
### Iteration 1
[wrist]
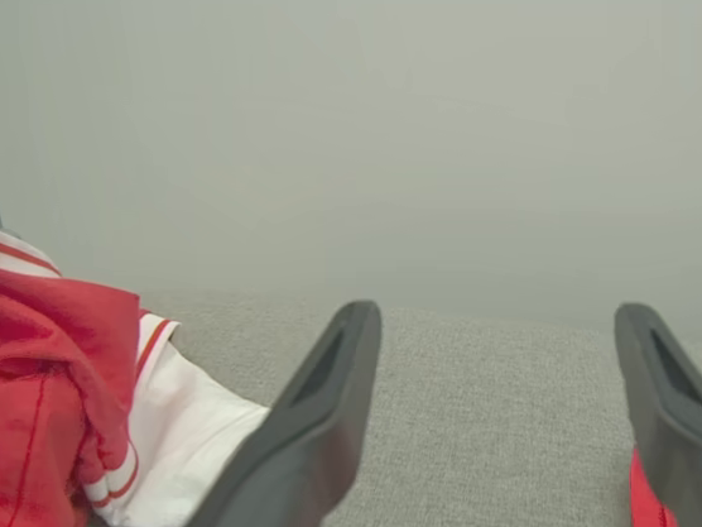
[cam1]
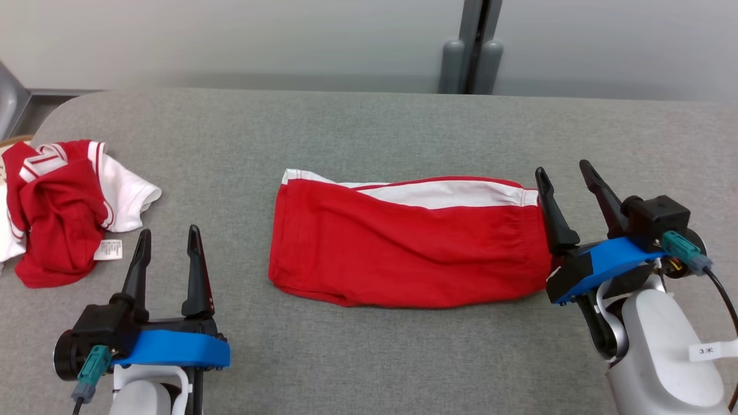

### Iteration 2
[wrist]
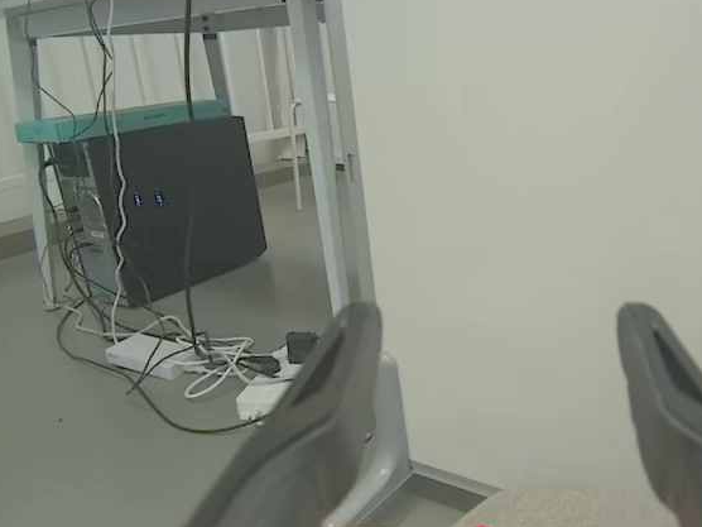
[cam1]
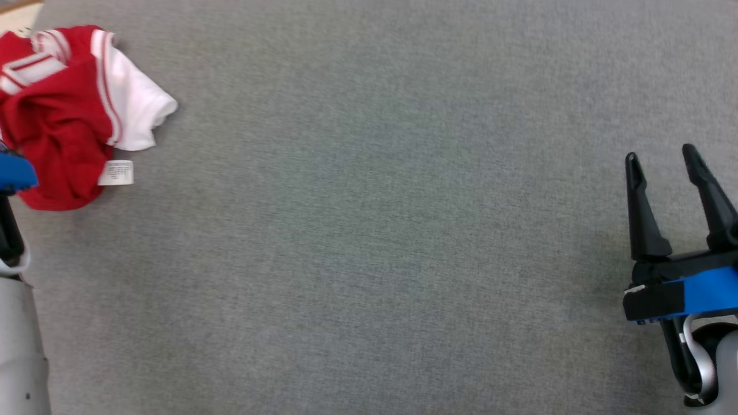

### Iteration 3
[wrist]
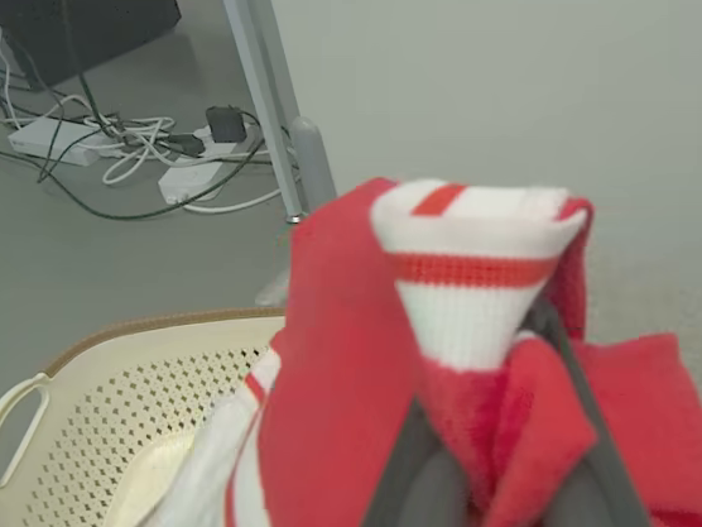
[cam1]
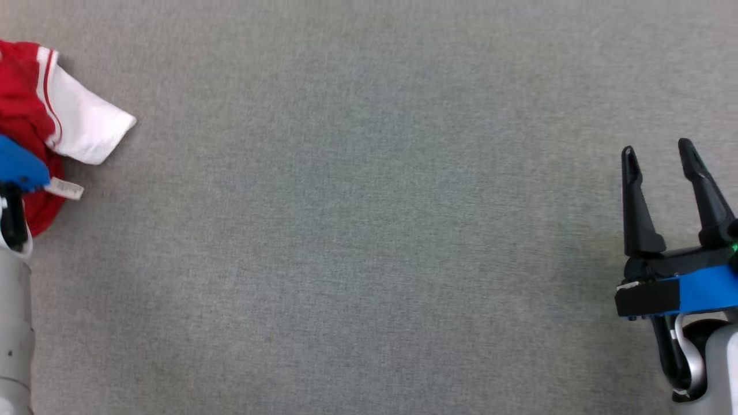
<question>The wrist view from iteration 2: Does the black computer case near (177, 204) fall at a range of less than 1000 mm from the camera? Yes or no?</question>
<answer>no</answer>
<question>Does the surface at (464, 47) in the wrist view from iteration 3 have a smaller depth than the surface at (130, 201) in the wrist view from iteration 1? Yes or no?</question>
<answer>yes</answer>
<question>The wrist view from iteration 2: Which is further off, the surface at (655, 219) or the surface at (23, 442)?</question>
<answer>the surface at (23, 442)</answer>
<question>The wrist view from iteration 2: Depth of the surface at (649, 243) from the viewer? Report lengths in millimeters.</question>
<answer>about 548 mm</answer>
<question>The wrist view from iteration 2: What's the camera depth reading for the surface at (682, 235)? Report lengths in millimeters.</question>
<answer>about 523 mm</answer>
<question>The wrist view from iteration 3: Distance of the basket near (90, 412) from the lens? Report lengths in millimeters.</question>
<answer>about 680 mm</answer>
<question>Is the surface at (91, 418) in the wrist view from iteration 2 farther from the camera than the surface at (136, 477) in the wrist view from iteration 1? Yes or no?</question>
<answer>yes</answer>
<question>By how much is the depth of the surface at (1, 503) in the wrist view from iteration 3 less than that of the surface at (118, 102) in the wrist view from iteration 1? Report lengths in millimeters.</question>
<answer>212 mm</answer>
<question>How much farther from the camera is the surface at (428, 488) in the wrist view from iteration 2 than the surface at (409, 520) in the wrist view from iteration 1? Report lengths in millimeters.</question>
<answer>617 mm</answer>
